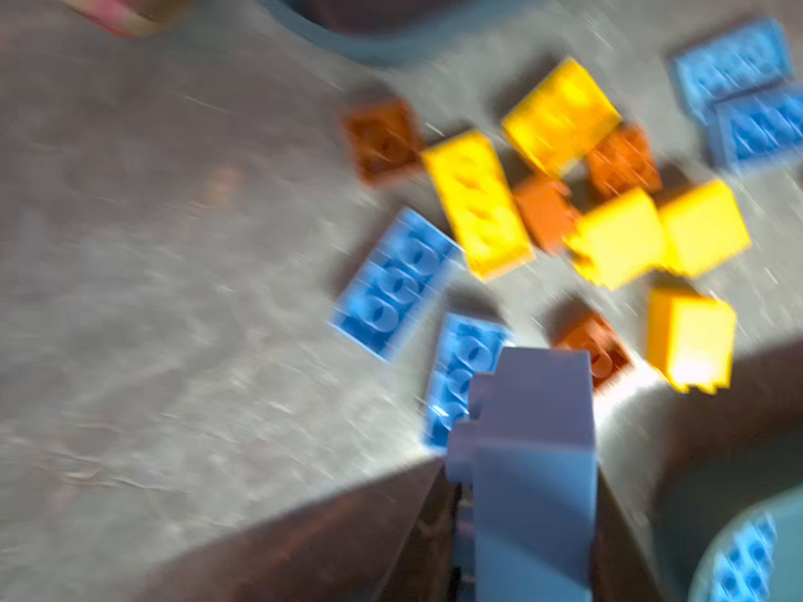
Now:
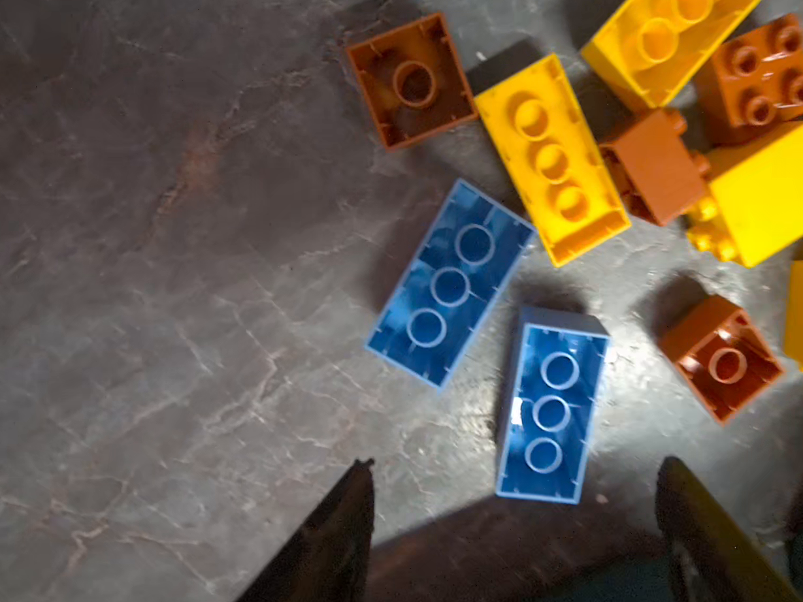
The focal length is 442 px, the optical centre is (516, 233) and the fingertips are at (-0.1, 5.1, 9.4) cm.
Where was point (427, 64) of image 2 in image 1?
[398, 134]
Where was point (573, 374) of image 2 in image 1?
[486, 360]
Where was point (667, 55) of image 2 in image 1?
[557, 144]
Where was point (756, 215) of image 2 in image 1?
[611, 252]
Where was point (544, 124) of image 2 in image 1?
[476, 180]
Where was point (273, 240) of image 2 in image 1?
[269, 245]
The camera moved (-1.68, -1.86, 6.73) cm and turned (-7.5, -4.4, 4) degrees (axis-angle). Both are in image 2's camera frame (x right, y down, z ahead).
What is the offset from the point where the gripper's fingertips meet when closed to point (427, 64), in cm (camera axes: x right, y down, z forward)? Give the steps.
In image 1: (398, 134)
Lens distortion: small, but non-square pixels can throw off triangulation
Estimated depth ≈ 14.7 cm
Right of the camera ≈ -2.9 cm
Down from the camera ≈ -5.3 cm
Offset = (right, down, depth) − fingertips = (-2.9, -5.3, 14.7) − (-0.1, 5.1, 9.4) = (-2.8, -10.4, 5.3) cm
Would closing now pinch that exact spot? no
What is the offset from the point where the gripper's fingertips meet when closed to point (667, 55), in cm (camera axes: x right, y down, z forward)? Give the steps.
In image 1: (557, 144)
Lens distortion: small
Corrected for the turn = (557, 144) rotated by (7.5, 4.4, -4) degrees = (585, 77)
Parallax in x = 585 − 667 = -82 px
Pixels from centre = 585 − 516 = 69 px
Depth = (focal length × move right − pixels from centre × move ahead) / parallax = (442 × (-1.68) − 69 × 6.73) / (-82) = (-742.56 − 464.37) / (-82) = -1206.93 / (-82) = 14.7 cm
Right of the camera ≈ 5.1 cm
Down from the camera ≈ -5.6 cm
Offset = (right, down, depth) − fingertips = (5.1, -5.6, 14.7) − (-0.1, 5.1, 9.4) = (5.2, -10.7, 5.3) cm
Would closing now pinch that exact spot? no
